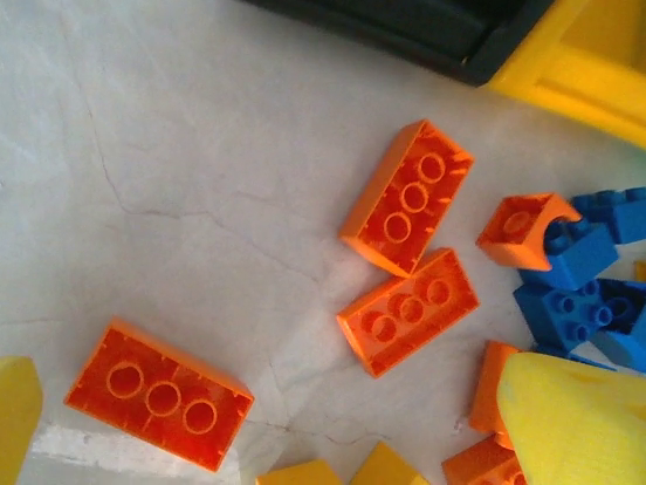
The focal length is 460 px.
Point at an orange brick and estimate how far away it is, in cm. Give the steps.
Position in the image: (397, 318)
Opposite edges: (390, 280), (430, 340)
Apparent size = sqrt((430 - 390)^2 + (340 - 280)^2) = 72 px
Physical size ≈ 3.4 cm
Depth = focal length * physical size / apparent size = 460 * 3.4 / 72 = 21.7 cm
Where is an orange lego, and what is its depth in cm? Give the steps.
Position in the image: (139, 386)
Opposite edges: (89, 360), (235, 434)
Apparent size = sqrt((235 - 89)^2 + (434 - 360)^2) = 164 px
Physical size ≈ 6.3 cm
Depth = focal length * physical size / apparent size = 460 * 6.3 / 164 = 17.7 cm
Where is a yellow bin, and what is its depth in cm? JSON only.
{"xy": [579, 66], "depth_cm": 20.3}
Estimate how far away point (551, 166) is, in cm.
24.9
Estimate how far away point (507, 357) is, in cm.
21.1
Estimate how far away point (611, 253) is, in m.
0.22
